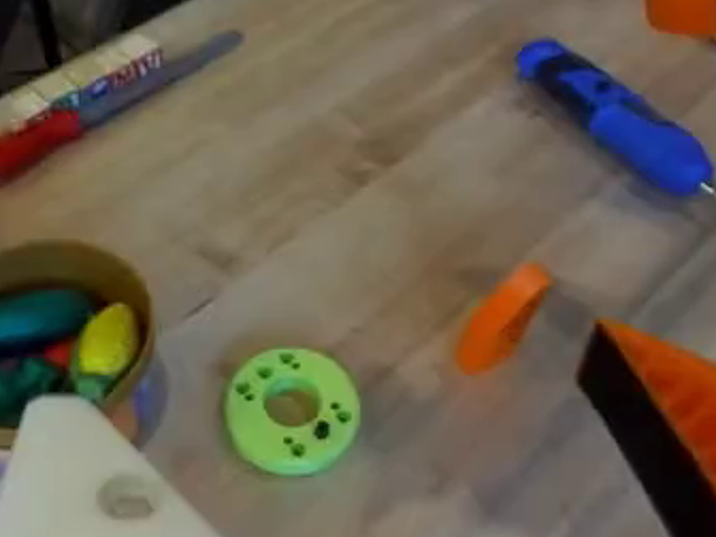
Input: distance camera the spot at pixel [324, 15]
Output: Looks like 82.6 cm.
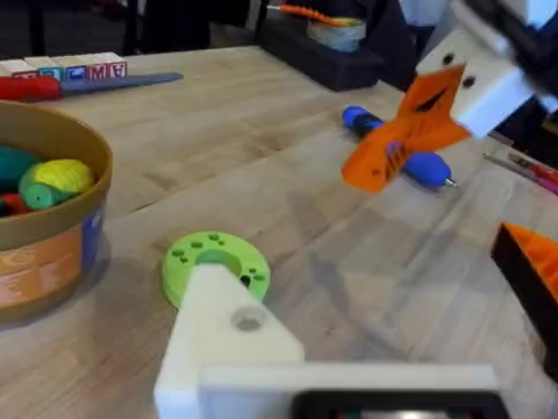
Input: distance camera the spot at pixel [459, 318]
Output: Looks like 40.9 cm.
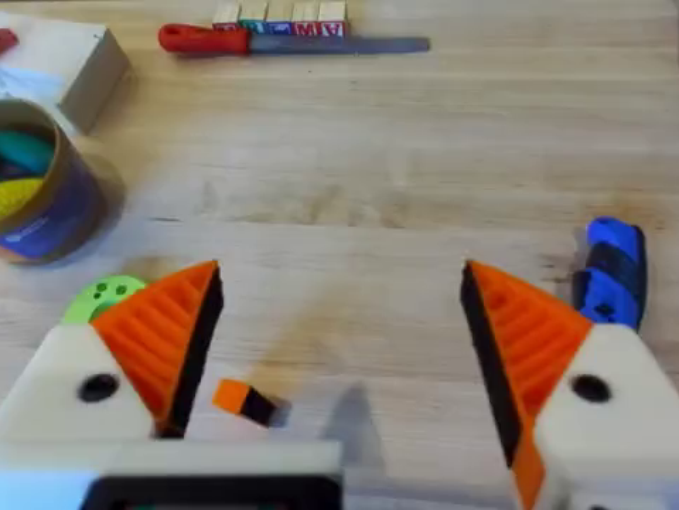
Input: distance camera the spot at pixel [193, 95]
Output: Looks like 57.7 cm.
